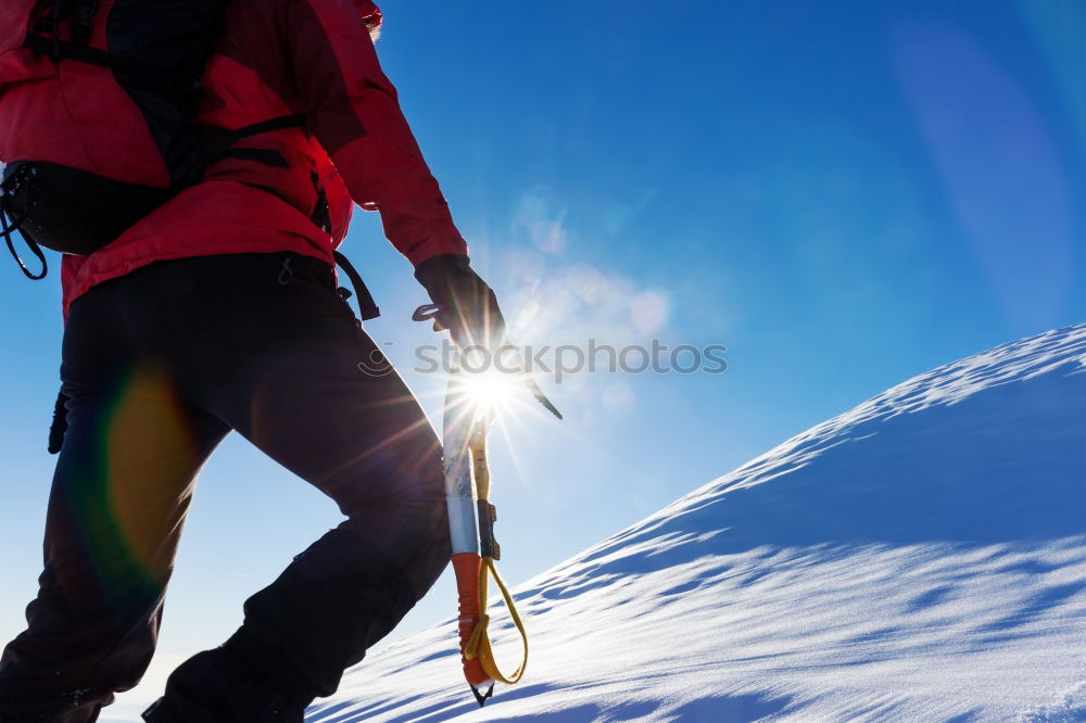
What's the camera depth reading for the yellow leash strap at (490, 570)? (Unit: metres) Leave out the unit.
1.23

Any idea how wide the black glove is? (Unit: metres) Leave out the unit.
0.11

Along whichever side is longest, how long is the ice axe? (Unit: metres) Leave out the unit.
0.56

